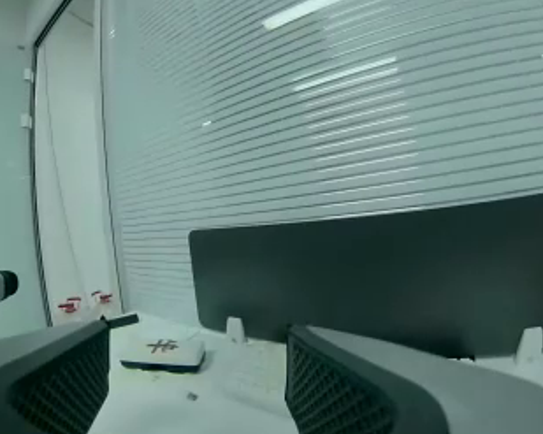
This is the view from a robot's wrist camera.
Which of the spot at 195,399 and the spot at 338,94 is at the front, depth-wise?

the spot at 195,399

Check if the spot at 348,102 is closer to camera than the spot at 72,215. Answer yes or no.

yes

More than 60 cm between the camera and the spot at 419,276? Answer yes or no.

no

The spot at 129,236 — depth?

around 74.4 cm

